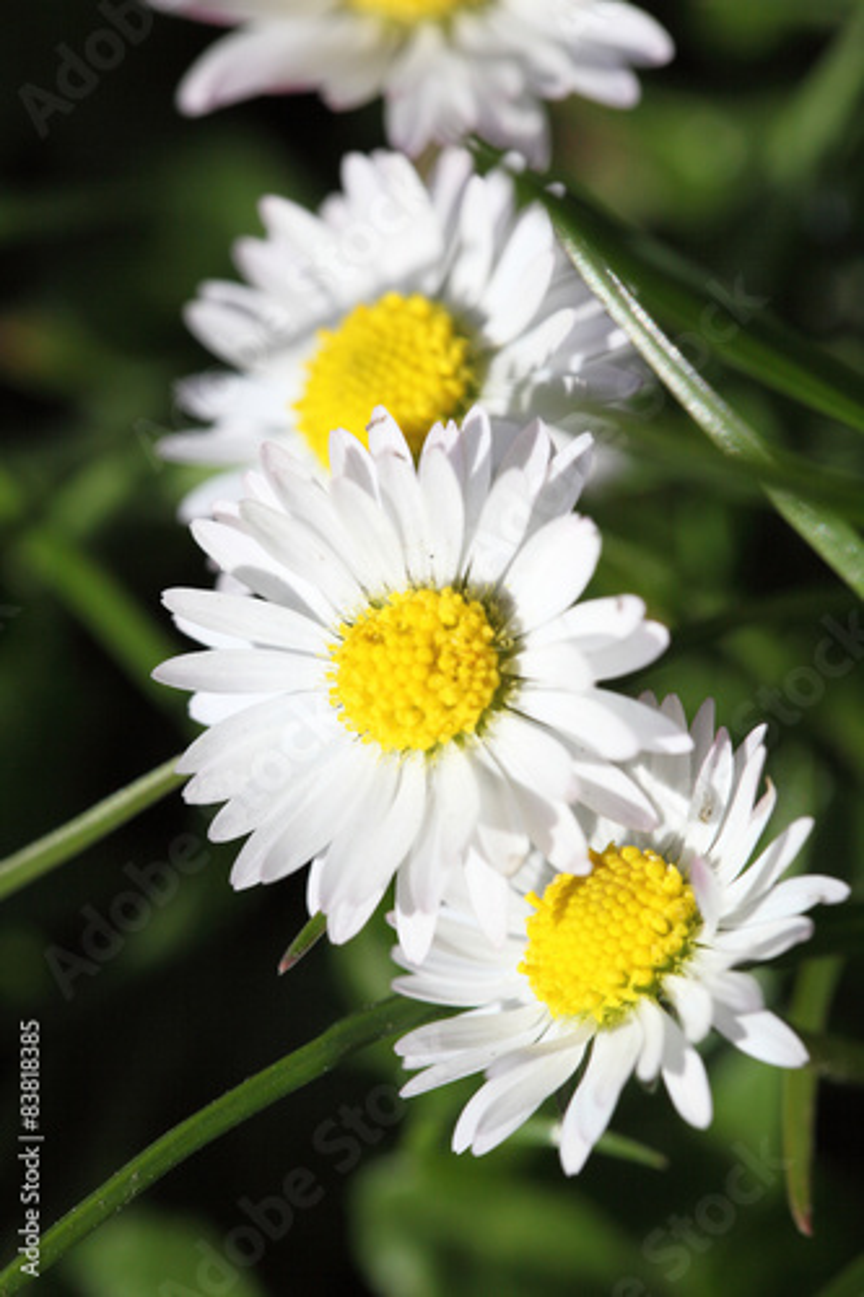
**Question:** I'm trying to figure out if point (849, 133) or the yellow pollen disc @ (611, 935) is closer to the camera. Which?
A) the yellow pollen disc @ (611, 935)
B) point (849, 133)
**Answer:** A)

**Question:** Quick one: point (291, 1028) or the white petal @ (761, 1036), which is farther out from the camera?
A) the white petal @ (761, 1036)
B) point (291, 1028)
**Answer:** B)

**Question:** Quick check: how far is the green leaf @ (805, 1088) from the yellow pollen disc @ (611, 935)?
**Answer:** 1.4cm

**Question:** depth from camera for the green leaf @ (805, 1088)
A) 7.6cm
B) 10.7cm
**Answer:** B)

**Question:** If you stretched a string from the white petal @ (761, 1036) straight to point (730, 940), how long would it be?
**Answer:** 0.5cm

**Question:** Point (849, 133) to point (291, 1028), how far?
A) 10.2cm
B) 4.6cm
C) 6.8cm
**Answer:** C)

